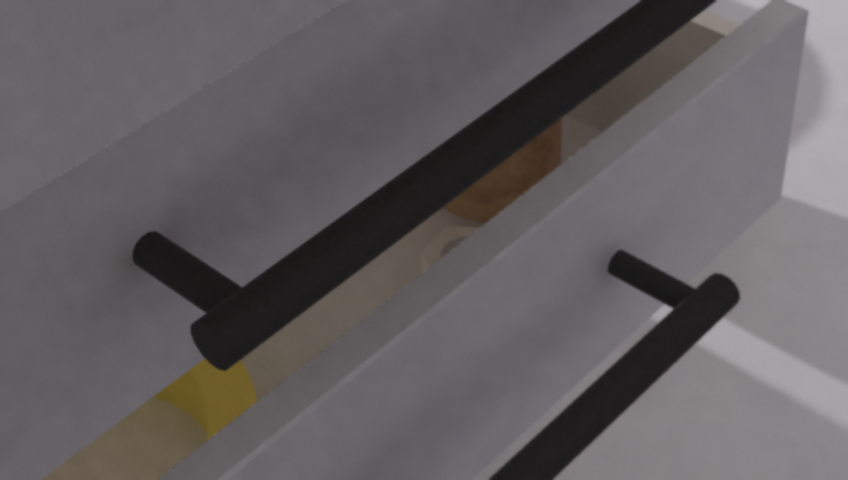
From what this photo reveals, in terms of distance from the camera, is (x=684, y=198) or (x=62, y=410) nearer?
(x=62, y=410)

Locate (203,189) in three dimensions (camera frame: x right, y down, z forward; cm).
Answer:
(-4.5, -1.0, 30.3)

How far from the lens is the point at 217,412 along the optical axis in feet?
1.349

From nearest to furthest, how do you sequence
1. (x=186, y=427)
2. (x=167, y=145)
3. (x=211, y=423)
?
(x=167, y=145), (x=211, y=423), (x=186, y=427)

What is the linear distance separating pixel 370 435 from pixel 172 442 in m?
0.091

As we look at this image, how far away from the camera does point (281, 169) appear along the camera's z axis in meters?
0.319

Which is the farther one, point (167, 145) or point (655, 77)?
point (655, 77)

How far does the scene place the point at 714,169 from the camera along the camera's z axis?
0.454 metres

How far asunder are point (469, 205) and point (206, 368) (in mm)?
116

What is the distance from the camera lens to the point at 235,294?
28.1cm

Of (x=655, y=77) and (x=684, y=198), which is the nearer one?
(x=684, y=198)

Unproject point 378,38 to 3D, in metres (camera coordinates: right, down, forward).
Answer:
(-0.010, -0.044, 0.325)

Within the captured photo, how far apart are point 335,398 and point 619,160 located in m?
0.110

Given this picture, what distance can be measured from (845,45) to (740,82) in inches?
13.89

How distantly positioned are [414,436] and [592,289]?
7.5 cm

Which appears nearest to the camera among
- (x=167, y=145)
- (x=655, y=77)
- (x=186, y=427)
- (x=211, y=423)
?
(x=167, y=145)

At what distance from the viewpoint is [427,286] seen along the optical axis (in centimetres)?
37.2

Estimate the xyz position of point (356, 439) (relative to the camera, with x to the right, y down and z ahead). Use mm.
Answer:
(-16, 49, 364)

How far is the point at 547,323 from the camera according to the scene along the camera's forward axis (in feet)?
1.360

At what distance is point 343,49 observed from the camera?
0.317m

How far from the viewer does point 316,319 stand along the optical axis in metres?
0.471

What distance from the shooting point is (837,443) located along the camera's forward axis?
57.3 cm

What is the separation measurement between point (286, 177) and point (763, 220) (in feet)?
1.289
